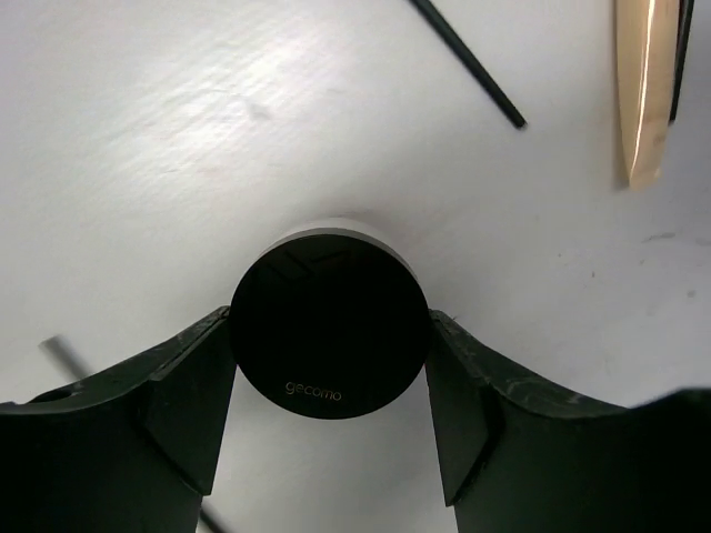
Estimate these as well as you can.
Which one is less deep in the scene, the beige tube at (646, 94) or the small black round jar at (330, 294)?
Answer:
The small black round jar
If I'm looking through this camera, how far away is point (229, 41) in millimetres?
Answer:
163 mm
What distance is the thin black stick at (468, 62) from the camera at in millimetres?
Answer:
170 mm
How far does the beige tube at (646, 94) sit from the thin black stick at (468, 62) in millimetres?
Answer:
71 mm
